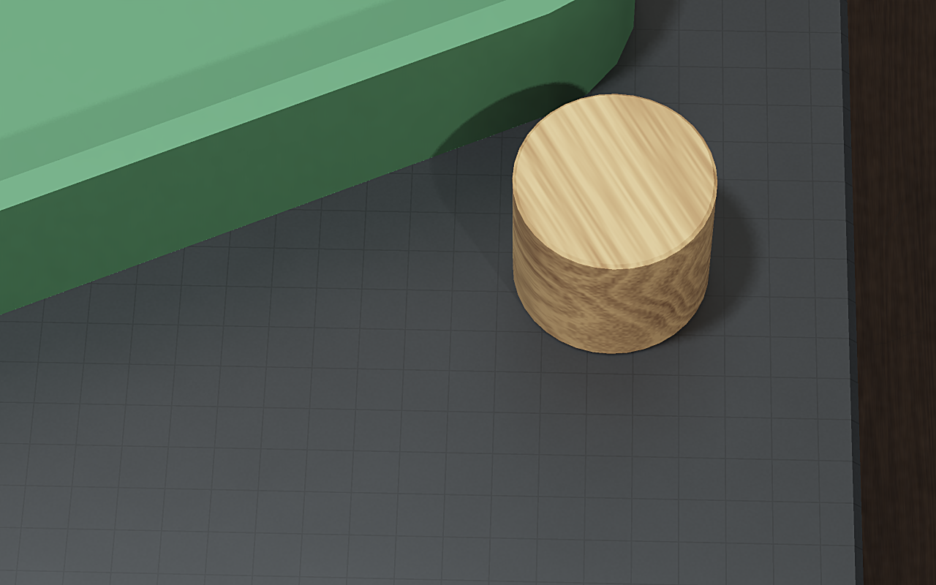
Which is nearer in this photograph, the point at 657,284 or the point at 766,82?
the point at 657,284

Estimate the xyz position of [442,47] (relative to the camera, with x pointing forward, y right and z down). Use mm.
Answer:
(794, -6, -56)

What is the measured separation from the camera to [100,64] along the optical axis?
2.760ft

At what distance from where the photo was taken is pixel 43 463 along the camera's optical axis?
2.598 ft

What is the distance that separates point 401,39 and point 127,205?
73 mm

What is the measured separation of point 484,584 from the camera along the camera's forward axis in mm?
776

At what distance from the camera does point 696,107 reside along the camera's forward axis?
836mm

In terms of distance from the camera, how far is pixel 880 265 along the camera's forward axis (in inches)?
62.74

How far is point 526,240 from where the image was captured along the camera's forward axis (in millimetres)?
780

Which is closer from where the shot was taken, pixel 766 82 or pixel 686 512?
pixel 686 512

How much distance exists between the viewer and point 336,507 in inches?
30.92

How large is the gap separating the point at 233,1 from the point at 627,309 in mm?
136

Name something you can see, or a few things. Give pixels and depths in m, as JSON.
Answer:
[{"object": "cylinder", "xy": [613, 222], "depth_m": 0.773}]

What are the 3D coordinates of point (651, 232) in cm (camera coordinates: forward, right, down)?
(77.2, 4.1, -1.3)

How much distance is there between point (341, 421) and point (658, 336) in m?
0.076

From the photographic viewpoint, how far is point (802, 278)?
813 millimetres

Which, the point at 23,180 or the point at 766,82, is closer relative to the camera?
the point at 23,180

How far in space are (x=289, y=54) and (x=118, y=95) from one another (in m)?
0.042
